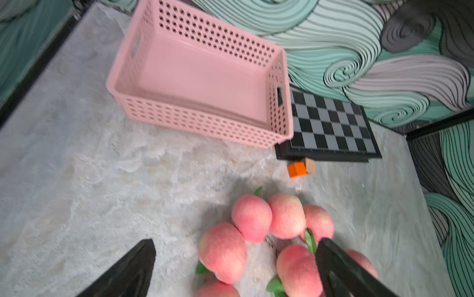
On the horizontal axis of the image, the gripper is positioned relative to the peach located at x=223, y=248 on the right.
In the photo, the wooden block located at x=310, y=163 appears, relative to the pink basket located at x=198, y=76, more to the right.
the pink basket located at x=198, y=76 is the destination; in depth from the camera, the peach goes farther
